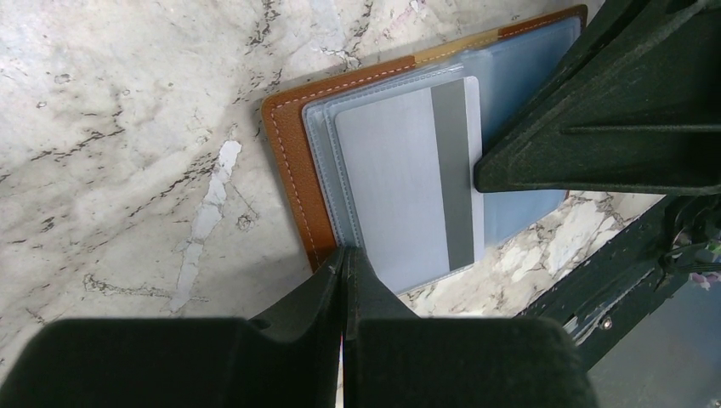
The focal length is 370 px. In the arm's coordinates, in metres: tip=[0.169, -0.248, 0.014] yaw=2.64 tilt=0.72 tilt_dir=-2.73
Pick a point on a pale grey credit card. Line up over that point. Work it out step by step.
Pale grey credit card: at (409, 135)
Spot straight below the gripper: (339, 248)
Offset right in the image ≈ 0.022 m
Offset up in the image ≈ 0.047 m
Image right, in the arm's axes = (cos(yaw), sin(yaw)) = (cos(2.64), sin(2.64)) = (-0.877, 0.481)
Image up, in the arm's axes = (-sin(yaw), cos(yaw)) = (-0.481, -0.877)
Move = offset right × image right + offset up × image up = 0.022 × (-0.877, 0.481) + 0.047 × (-0.481, -0.877) = (-0.042, -0.031) m
New position = tip + move = (0.169, -0.248) + (-0.042, -0.031) = (0.127, -0.279) m
Distance to move = √((-0.042)² + (-0.031)²) = 0.052 m
Lined up before the move (within 0.02 m)? 0.052 ≥ 0.02, so no
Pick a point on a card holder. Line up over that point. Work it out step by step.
Card holder: at (281, 110)
Spot straight below the gripper: (339, 248)
Offset right in the image ≈ -0.022 m
Offset up in the image ≈ 0.057 m
Image right, in the arm's axes = (cos(yaw), sin(yaw)) = (cos(2.64), sin(2.64)) = (-0.877, 0.481)
Image up, in the arm's axes = (-sin(yaw), cos(yaw)) = (-0.481, -0.877)
Move = offset right × image right + offset up × image up = -0.022 × (-0.877, 0.481) + 0.057 × (-0.481, -0.877) = (-0.008, -0.061) m
New position = tip + move = (0.169, -0.248) + (-0.008, -0.061) = (0.161, -0.309) m
Distance to move = √((-0.008)² + (-0.061)²) = 0.062 m
Lined up before the move (within 0.02 m)? 0.062 ≥ 0.02, so no
